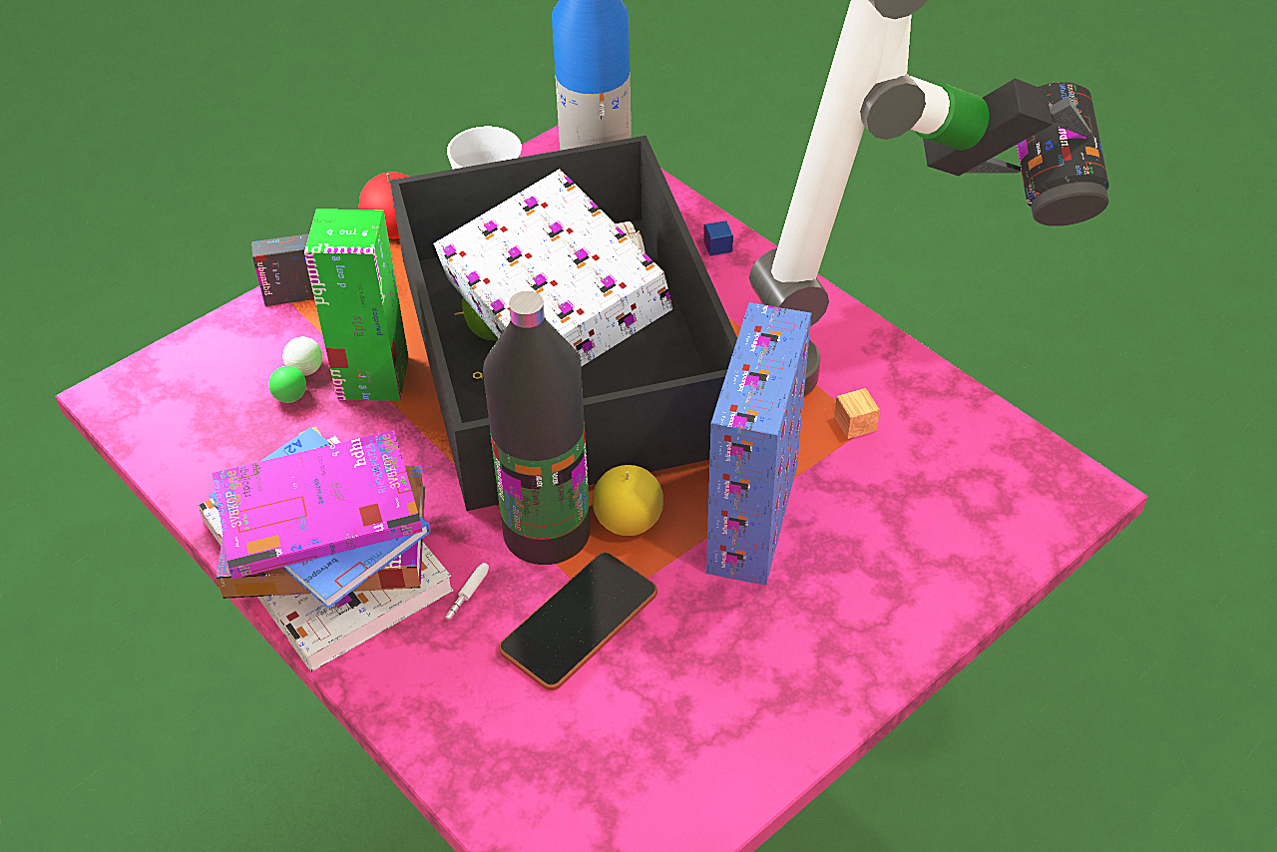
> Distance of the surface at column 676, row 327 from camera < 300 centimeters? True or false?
true
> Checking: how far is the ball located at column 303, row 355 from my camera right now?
about 169 centimeters
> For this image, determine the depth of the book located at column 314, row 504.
about 149 centimeters
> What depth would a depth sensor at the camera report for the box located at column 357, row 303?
about 159 centimeters
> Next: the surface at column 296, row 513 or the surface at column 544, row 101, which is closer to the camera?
the surface at column 296, row 513
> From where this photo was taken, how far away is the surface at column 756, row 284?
about 162 centimeters
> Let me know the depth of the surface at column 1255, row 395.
about 281 centimeters
